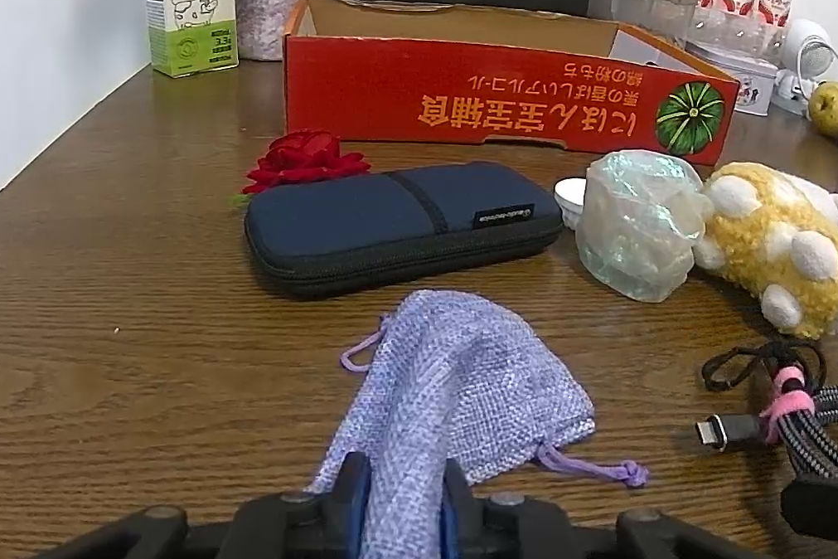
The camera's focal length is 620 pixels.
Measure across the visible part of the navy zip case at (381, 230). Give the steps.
Actual size ~ 13.6 cm
Edge pixels: (247, 251), (556, 204)
Size in pixels = sqrt((556 - 247)**2 + (251 - 204)**2) = 313 px
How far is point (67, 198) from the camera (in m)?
0.32
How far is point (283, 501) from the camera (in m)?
0.10
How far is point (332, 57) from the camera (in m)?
0.35
